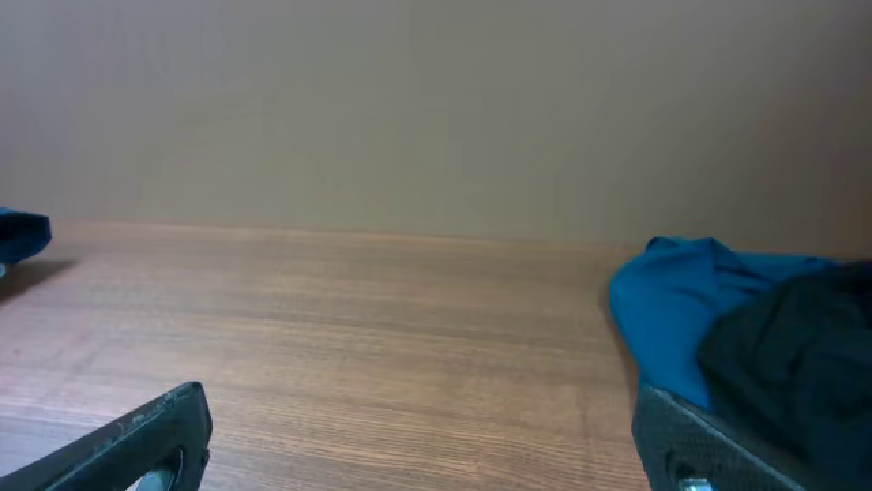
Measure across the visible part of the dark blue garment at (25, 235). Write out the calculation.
True size ~ 5.7 cm
Endpoints: (25, 213), (25, 258)
Apparent size = 258 - 213 = 45 px
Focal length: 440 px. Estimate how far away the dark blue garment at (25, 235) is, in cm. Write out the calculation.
Depth = focal length * true size / apparent size = 440 * 5.7 / 45 = 55.7 cm
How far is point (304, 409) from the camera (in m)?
0.346
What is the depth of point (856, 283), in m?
0.419
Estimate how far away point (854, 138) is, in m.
0.506
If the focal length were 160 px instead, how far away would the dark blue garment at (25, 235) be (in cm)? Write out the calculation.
Depth = focal length * true size / apparent size = 160 * 5.7 / 45 = 20.3 cm
